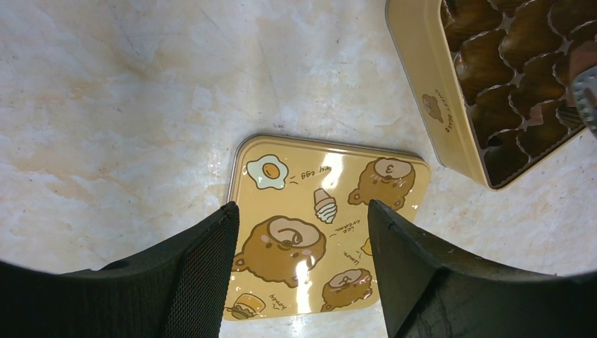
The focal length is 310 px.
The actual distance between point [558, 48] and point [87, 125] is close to 345 mm.
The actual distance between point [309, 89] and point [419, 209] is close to 181 mm.
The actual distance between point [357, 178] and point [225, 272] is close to 168 mm.
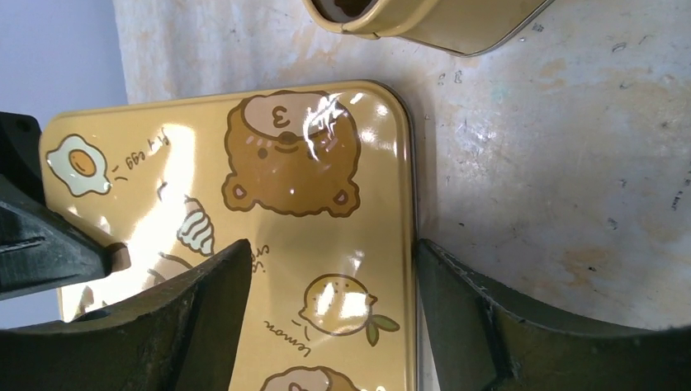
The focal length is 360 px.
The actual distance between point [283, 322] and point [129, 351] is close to 106 mm.
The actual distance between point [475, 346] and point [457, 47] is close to 83 mm.
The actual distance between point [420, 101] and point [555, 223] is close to 66 mm.
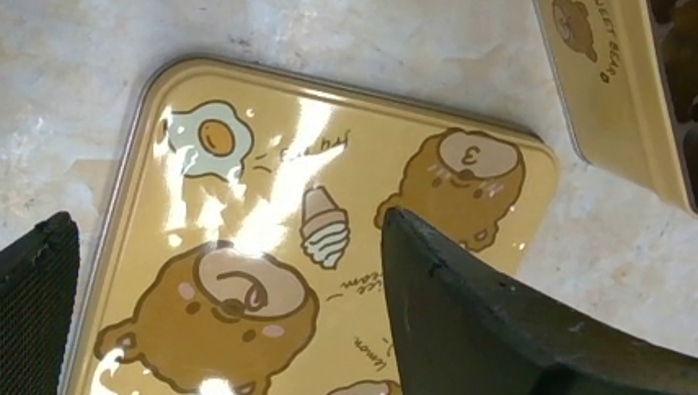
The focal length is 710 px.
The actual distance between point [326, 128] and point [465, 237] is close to 87 mm.
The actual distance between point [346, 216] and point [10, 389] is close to 197 mm.
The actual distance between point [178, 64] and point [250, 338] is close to 119 mm.
